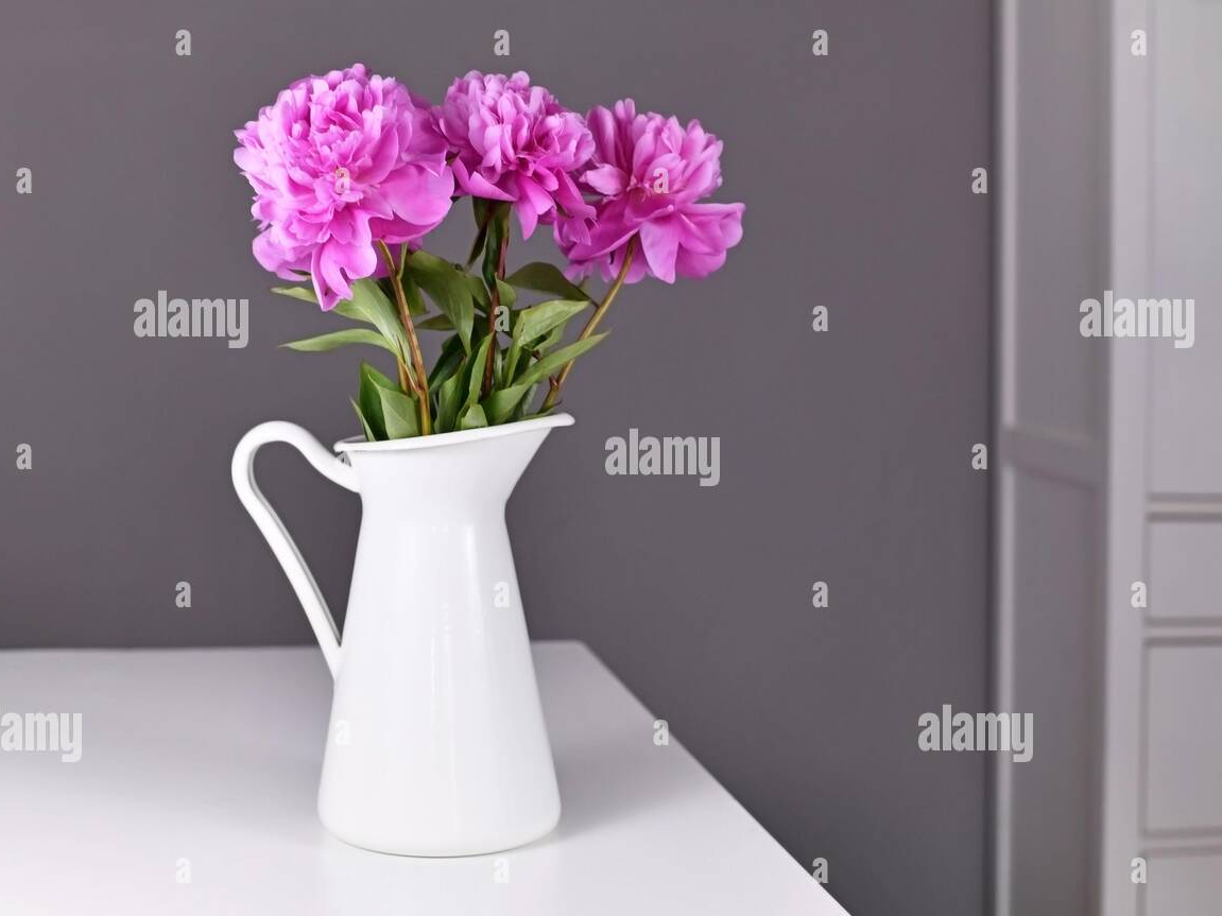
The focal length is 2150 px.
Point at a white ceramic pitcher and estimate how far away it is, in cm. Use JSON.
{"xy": [423, 642], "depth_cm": 146.1}
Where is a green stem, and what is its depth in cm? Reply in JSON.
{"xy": [412, 341], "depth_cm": 146.0}
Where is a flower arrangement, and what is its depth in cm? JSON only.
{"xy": [509, 168], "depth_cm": 142.0}
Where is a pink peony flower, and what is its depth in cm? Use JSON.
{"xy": [341, 177], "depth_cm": 135.3}
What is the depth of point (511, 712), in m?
1.476
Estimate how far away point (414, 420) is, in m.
1.476
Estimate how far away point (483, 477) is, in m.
1.468
